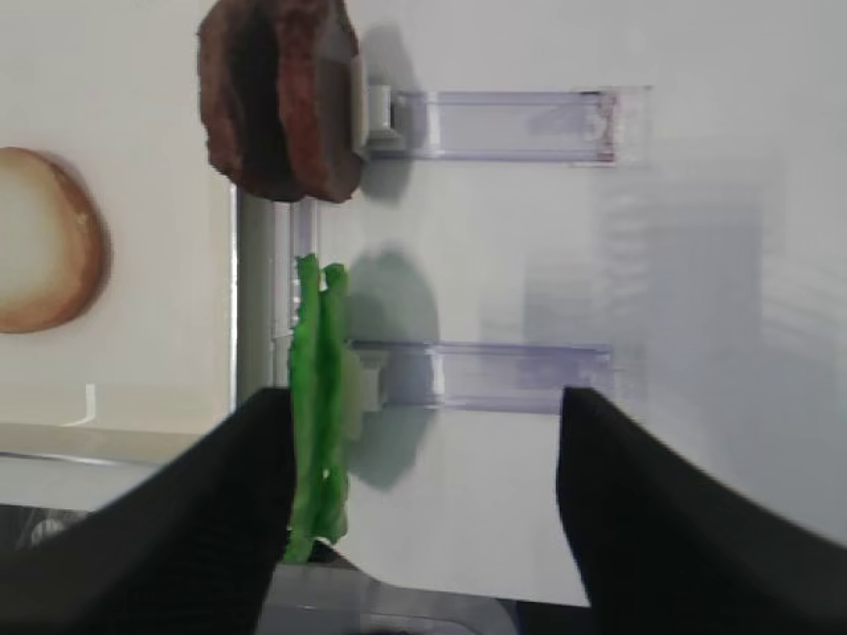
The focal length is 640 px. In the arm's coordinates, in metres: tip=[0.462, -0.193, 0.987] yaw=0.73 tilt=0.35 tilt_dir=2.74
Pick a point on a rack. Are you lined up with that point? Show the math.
Rack: pixel (483, 375)
Going straight down, the gripper lands at: (484, 321)
Offset right in the image ≈ 0.000 m
Offset up in the image ≈ -0.028 m
Image right, in the arm's axes = (cos(yaw), sin(yaw)) = (cos(0.73), sin(0.73)) = (0.745, 0.667)
Image up, in the arm's axes = (-sin(yaw), cos(yaw)) = (-0.667, 0.745)
Move = offset right · image right + offset up · image up = 0.000 · (0.745, 0.667) + (-0.028) · (-0.667, 0.745) = (0.019, -0.021) m
Target = tip + move = (0.462, -0.193) + (0.019, -0.021) = (0.481, -0.214) m
Distance to move = √(0.019² + (-0.021)²) = 0.028 m
Lined up (within 0.02 m)? 0.028 ≥ 0.02, so no
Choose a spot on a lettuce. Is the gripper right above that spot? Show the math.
Lettuce: pixel (318, 396)
Going straight down, the gripper lands at: (484, 321)
Offset right in the image ≈ -0.055 m
Offset up in the image ≈ -0.019 m
Image right, in the arm's axes = (cos(yaw), sin(yaw)) = (cos(0.73), sin(0.73)) = (0.745, 0.667)
Image up, in the arm's axes = (-sin(yaw), cos(yaw)) = (-0.667, 0.745)
Move = offset right · image right + offset up · image up = -0.055 · (0.745, 0.667) + (-0.019) · (-0.667, 0.745) = (-0.028, -0.051) m
Target = tip + move = (0.462, -0.193) + (-0.028, -0.051) = (0.434, -0.244) m
Distance to move = √((-0.028)² + (-0.051)²) = 0.058 m
Lined up (within 0.02 m)? 0.058 ≥ 0.02, so no
